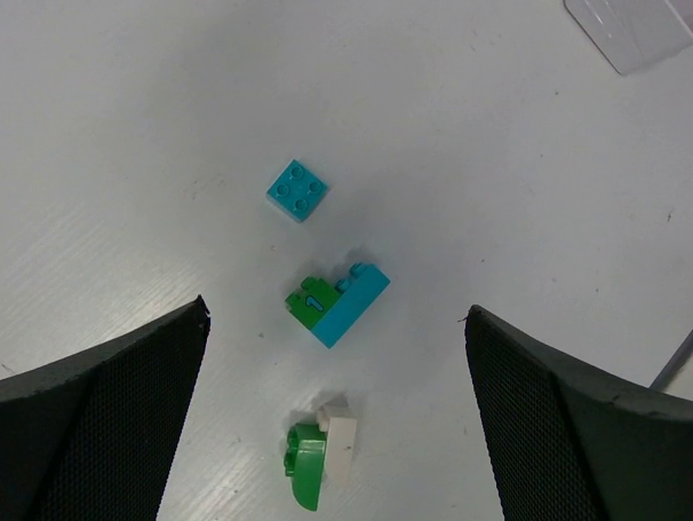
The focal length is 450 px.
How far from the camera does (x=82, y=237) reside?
0.986 feet

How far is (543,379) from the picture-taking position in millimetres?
87

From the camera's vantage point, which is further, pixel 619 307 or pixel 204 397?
pixel 619 307

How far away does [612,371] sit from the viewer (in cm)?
38.6

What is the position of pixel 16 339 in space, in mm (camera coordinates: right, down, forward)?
(-214, 51, 290)

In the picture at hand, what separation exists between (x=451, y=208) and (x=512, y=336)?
256 mm

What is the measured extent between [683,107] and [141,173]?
0.478 metres

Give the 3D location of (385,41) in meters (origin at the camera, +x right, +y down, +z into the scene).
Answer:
(0.031, -0.173, 0.351)

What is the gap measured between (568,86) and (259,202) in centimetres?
28.7

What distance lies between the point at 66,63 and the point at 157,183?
99mm

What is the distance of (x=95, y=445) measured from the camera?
8.7cm

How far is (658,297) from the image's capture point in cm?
39.9

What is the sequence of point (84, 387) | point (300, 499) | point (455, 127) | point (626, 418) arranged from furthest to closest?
point (455, 127) → point (300, 499) → point (84, 387) → point (626, 418)

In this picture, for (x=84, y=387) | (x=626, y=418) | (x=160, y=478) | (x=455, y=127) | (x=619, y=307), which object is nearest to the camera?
(x=626, y=418)

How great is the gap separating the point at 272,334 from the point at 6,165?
20.8cm

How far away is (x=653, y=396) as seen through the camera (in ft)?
0.251

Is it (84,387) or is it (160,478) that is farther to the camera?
(160,478)

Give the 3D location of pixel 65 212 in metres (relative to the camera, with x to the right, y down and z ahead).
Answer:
(-0.188, -0.032, 0.299)

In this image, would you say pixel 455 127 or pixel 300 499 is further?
pixel 455 127

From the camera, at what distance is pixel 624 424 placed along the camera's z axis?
0.200ft

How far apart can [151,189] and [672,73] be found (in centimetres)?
47.0

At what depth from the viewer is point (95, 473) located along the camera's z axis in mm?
87

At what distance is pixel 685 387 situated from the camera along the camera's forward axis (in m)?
0.396
